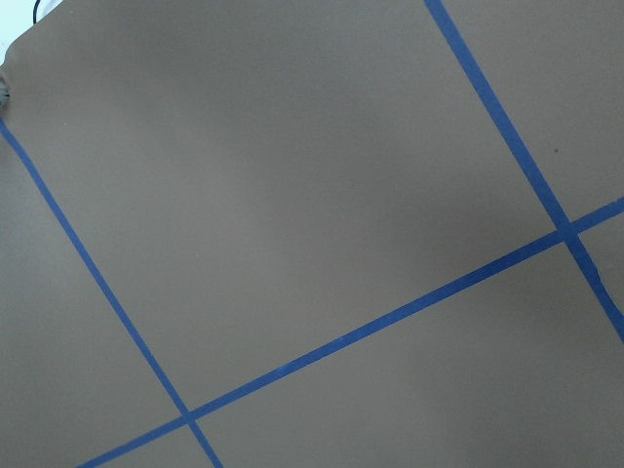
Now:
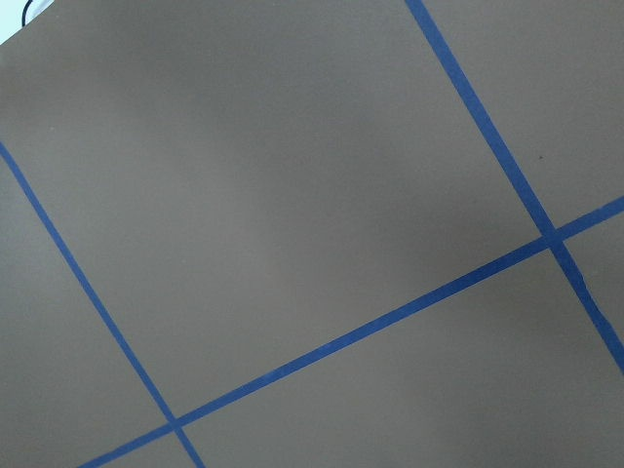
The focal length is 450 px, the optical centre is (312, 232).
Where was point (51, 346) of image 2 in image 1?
[65, 340]
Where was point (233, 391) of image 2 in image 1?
[246, 384]
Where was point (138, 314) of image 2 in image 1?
[152, 308]
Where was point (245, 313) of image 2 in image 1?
[258, 307]
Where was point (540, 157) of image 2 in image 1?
[555, 150]
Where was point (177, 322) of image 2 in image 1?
[191, 316]
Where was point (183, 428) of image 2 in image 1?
[197, 421]
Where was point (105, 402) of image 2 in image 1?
[119, 395]
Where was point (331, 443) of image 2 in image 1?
[344, 435]
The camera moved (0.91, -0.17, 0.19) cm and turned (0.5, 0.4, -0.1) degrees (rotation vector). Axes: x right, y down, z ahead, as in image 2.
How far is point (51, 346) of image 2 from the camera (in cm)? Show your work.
Match in image 1: (65, 340)
Lens distortion: small
With the camera's turn undone = (65, 340) rotated by (-0.5, -0.4, 0.1) degrees = (60, 344)
Shift in x = 60 - 51 = 9 px, too small to triangulate
Depth by eye: about 48.5 cm
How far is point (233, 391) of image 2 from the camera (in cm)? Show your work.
Match in image 1: (246, 384)
Lens distortion: small
With the camera's turn undone = (246, 384) rotated by (-0.5, -0.4, 0.1) degrees = (242, 388)
Shift in x = 242 - 233 = 9 px, too small to triangulate
Depth by eye: about 43.2 cm
